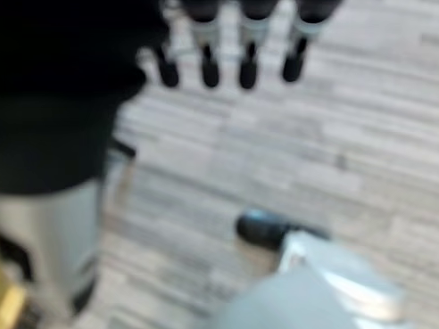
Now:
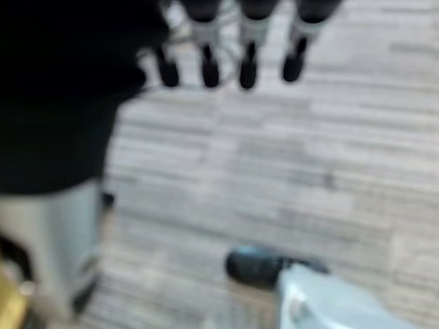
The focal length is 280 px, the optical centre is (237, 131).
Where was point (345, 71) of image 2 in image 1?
[372, 57]
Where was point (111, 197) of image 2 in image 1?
[133, 152]
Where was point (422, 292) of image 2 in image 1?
[412, 270]
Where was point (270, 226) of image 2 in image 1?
[281, 196]
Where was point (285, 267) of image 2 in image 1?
[291, 232]
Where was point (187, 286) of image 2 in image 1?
[199, 239]
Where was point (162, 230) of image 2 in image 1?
[179, 187]
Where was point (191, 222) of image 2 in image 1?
[207, 183]
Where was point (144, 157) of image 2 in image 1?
[167, 118]
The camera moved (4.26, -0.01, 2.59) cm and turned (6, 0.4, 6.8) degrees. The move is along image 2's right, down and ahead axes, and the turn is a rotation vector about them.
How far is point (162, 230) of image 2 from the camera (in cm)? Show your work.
Match in image 1: (179, 187)
Lens distortion: small
Corrected for the turn = (179, 187) rotated by (-6, -0.4, -6.8) degrees = (184, 225)
Parallax in x = 184 - 162 = 22 px
Pixels from centre = 184 - 237 = -53 px
Depth = (focal length * move right - pixels from centre * move ahead) / parallax = (280 * 4.26 - (-53) * 2.59) / 22 = (1192.8 - (-137.27)) / 22 = 1330.07 / 22 = 60.5 cm
